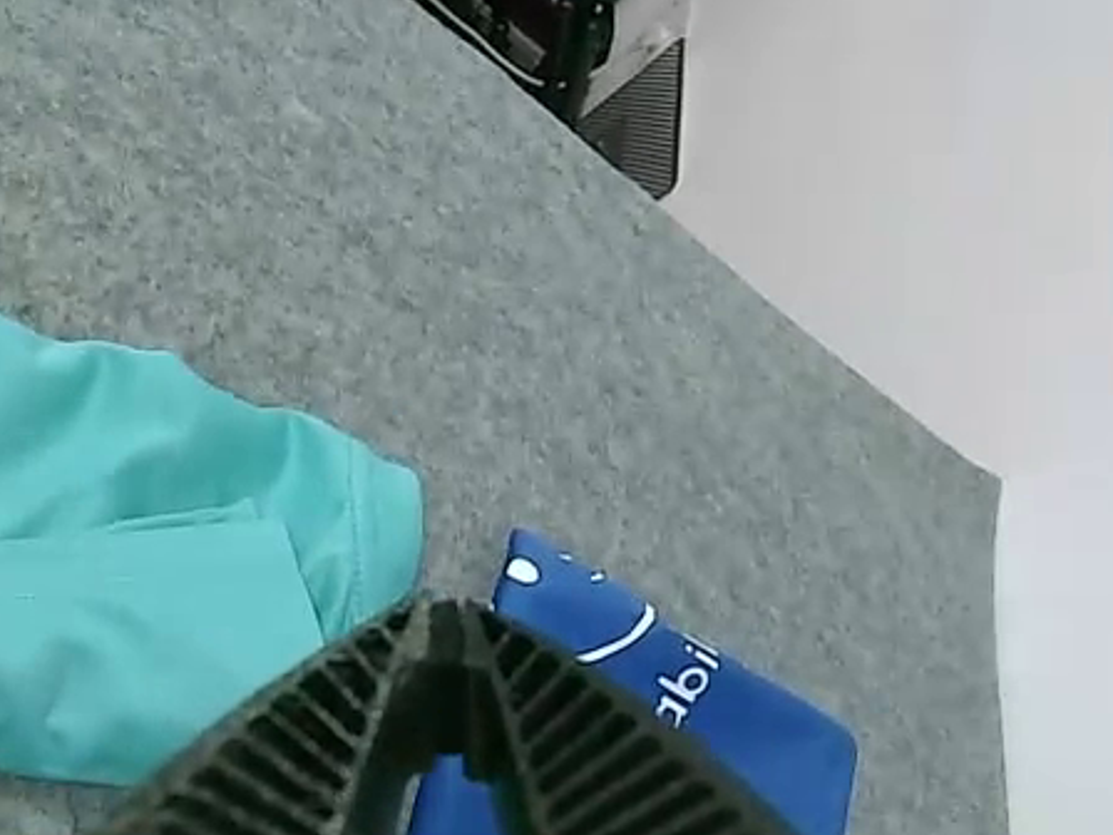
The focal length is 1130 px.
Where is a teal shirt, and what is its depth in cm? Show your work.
Position in the image: (58, 577)
Endpoints: (30, 776), (94, 341)
Size in pixels = √((94 − 30)² + (776 − 341)²) = 440 px
Actual size ≈ 12.9 cm
Depth = focal length × actual size ÷ size in pixels = 1130 × 12.9 ÷ 440 = 33.1 cm
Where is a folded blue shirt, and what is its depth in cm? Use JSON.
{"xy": [768, 764], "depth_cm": 45.0}
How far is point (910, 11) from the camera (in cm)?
110.7
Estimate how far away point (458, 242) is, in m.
0.483
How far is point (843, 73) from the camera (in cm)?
116.5
